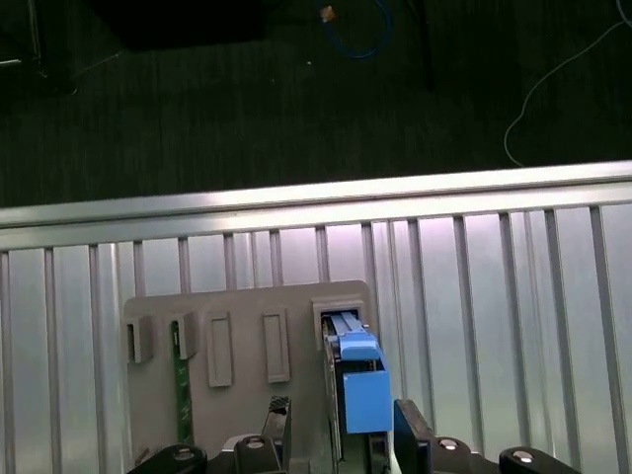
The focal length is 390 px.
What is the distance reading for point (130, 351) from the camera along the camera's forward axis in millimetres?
303

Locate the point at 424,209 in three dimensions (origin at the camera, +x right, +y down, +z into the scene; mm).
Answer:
(93, -28, 337)

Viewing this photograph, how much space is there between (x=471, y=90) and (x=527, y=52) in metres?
0.217

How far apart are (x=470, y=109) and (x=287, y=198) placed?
103.1cm

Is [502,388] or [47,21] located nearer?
[502,388]

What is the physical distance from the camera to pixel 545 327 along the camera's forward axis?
0.331 meters

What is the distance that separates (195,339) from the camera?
12.49 inches

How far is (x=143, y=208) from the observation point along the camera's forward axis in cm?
33.7

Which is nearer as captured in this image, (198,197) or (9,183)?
(198,197)

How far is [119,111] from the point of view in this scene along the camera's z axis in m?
1.173

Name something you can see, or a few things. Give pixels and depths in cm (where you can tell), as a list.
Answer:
- thin white cable [569, 60]
- dark floor [197, 108]: 117.1 cm
- blue cable [361, 31]

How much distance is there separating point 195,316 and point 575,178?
0.345 meters

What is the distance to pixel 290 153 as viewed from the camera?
1.159 metres

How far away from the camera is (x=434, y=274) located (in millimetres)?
334

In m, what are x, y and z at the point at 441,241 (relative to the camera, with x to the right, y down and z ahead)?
(0.108, 0.000, 0.336)

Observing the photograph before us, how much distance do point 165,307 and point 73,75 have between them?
1.196 meters

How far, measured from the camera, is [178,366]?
0.303 meters
